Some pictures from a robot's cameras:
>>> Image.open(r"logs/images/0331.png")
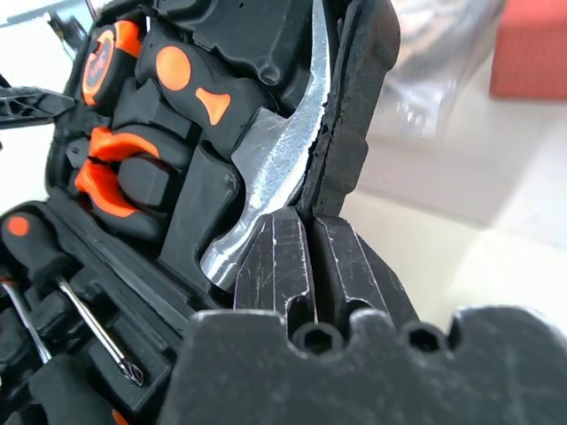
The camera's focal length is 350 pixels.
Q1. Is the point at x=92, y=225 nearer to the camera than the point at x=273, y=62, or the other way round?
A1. point at x=273, y=62

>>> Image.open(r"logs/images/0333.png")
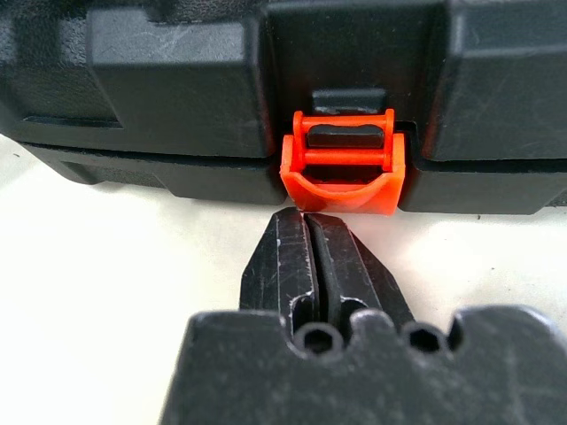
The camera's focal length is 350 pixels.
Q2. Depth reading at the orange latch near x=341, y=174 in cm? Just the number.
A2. 7.8

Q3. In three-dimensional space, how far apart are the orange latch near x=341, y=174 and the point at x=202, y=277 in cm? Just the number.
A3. 5.7

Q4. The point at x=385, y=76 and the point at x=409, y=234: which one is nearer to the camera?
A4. point at x=385, y=76

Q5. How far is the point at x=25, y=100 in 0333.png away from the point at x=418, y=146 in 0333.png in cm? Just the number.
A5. 9.1

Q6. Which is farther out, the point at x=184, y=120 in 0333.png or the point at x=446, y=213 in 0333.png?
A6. point at x=446, y=213 in 0333.png

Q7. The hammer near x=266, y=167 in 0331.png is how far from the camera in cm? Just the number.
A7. 11.2

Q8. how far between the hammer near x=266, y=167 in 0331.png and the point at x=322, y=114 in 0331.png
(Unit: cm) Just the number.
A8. 2.4

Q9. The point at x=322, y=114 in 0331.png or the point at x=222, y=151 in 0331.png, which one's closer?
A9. point at x=322, y=114 in 0331.png

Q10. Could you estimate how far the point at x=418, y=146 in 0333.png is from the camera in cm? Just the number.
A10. 7.9

